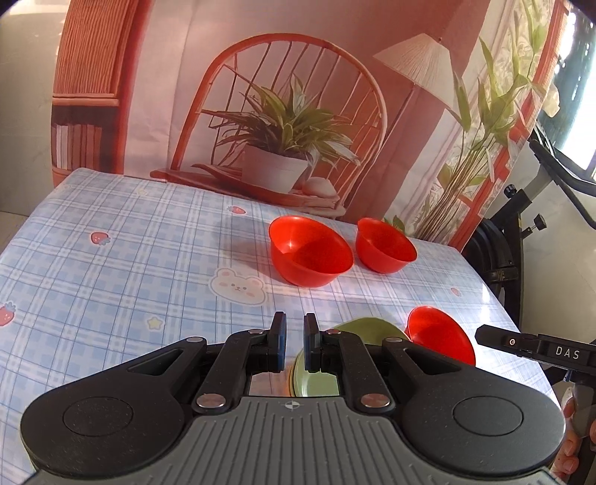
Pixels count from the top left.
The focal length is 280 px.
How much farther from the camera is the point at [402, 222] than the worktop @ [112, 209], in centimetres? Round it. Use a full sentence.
The difference in camera distance, the point at [402, 222] minus the worktop @ [112, 209], is 41 centimeters.
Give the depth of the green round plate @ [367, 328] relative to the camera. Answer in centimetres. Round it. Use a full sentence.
Seen from the camera, the green round plate @ [367, 328] lies at a depth of 27 centimeters.
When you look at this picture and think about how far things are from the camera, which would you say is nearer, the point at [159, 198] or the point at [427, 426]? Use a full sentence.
For the point at [159, 198] versus the point at [427, 426], closer to the camera is the point at [427, 426].
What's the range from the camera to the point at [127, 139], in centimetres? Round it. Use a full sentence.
The z-distance from the camera to the point at [127, 139] is 46 centimeters.
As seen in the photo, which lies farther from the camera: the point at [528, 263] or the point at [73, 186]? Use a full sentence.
Of the two, the point at [528, 263] and the point at [73, 186], the farther is the point at [528, 263].
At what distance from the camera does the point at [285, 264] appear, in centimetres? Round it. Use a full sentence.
The point at [285, 264] has a depth from the camera of 33 centimeters.
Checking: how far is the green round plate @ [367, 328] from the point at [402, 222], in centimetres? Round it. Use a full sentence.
A string stretched from the green round plate @ [367, 328] to the point at [402, 222] would measure 56 centimeters.
